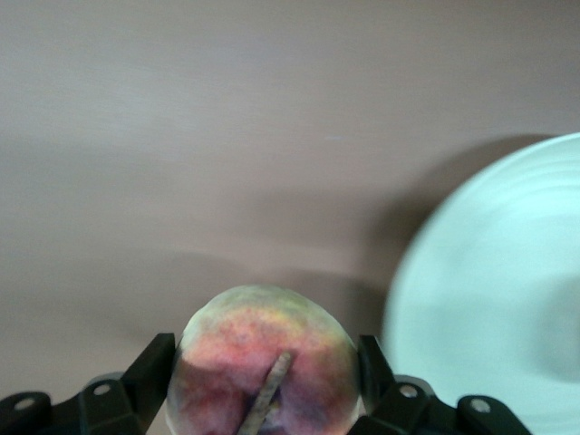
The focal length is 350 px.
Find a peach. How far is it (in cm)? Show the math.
Pixel: (234, 339)
Edge pixels: (176, 360), (356, 360)
Size in pixels = 356 - 176 = 180 px
Actual size ≈ 7.0 cm
Depth = focal length * actual size / size in pixels = 350 * 7.0 / 180 = 13.6 cm
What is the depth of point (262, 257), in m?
0.223
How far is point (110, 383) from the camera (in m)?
0.111
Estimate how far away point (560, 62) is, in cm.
20.2
